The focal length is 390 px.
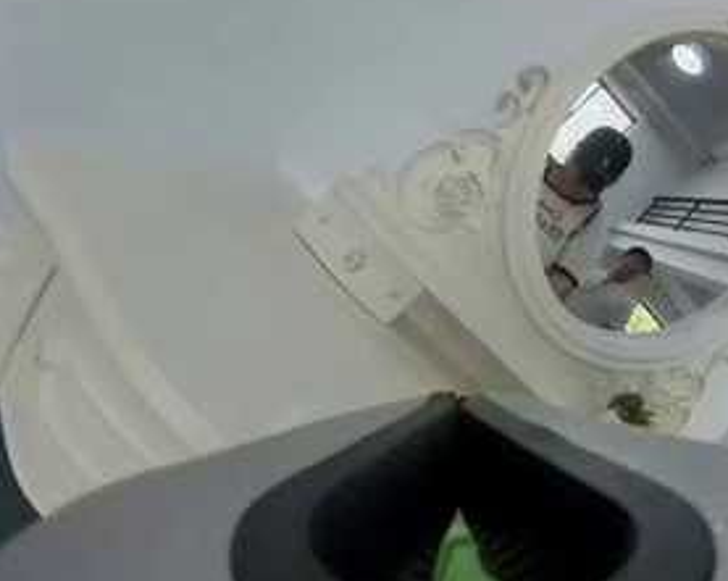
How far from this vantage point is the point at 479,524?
0.351 ft

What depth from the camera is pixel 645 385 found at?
55.7 centimetres

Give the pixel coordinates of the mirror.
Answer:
[671, 195]

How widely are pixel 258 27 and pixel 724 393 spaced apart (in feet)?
3.396

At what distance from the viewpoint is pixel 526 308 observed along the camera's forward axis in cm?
55.6

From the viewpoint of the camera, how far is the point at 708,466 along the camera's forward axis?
58mm

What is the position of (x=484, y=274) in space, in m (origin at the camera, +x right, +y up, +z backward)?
(0.176, 0.020, -0.569)

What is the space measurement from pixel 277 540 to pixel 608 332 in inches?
24.96

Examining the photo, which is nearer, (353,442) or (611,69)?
(353,442)

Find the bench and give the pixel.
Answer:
(143, 329)

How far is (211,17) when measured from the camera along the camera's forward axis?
1.884ft

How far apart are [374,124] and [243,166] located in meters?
0.214

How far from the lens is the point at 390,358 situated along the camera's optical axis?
18.50 inches

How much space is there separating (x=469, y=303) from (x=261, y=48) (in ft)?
1.697

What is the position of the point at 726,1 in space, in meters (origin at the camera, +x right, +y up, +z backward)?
(0.585, 0.463, -0.367)

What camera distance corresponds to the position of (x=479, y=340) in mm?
476

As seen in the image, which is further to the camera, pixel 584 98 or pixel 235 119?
pixel 235 119

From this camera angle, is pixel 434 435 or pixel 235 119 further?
pixel 235 119

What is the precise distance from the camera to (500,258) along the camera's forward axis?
55.6cm
